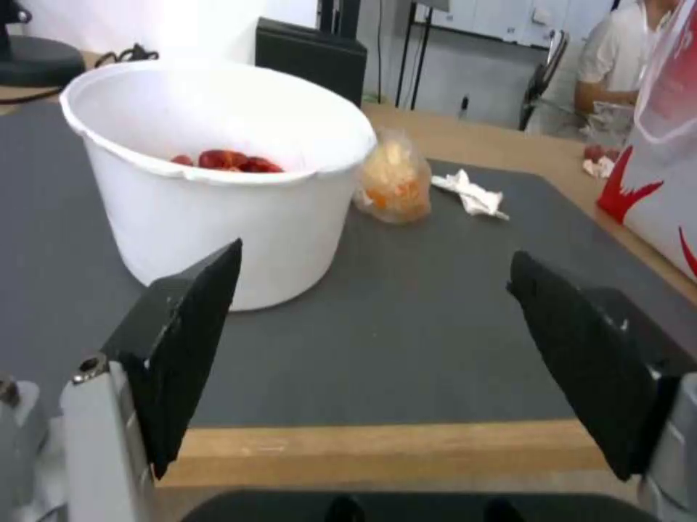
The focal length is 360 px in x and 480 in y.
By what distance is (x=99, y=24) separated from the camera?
65.6cm

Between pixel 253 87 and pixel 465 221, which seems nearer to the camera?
pixel 253 87

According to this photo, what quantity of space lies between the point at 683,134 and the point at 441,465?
1.328 ft

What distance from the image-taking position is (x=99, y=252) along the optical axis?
277 mm

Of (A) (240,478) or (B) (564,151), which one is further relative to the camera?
(B) (564,151)

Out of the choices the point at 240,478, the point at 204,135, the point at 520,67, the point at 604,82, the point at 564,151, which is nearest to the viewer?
the point at 240,478

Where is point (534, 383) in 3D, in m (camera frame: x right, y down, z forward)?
(0.141, 0.069, 0.265)

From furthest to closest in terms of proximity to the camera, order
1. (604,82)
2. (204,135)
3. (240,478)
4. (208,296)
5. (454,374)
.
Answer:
(604,82) → (204,135) → (454,374) → (240,478) → (208,296)

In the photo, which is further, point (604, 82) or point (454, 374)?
point (604, 82)

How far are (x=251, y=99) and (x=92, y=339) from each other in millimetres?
232

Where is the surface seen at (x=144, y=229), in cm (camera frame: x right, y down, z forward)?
(-13.0, -1.6, 22.3)

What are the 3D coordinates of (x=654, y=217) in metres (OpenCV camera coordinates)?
(0.409, -0.044, 0.465)

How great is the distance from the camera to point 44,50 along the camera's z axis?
0.535m

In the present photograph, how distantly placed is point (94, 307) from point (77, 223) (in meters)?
0.095

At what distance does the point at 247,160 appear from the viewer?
36.6cm

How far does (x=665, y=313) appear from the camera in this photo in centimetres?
35.9

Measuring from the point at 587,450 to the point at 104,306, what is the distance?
34.1 centimetres

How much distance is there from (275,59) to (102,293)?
0.457m

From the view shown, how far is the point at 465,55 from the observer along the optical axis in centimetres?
300.9

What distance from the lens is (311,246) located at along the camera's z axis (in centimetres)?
26.1

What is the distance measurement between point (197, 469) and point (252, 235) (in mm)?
106

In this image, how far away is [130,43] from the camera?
67.6 centimetres

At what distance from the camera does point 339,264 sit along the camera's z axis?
326 millimetres
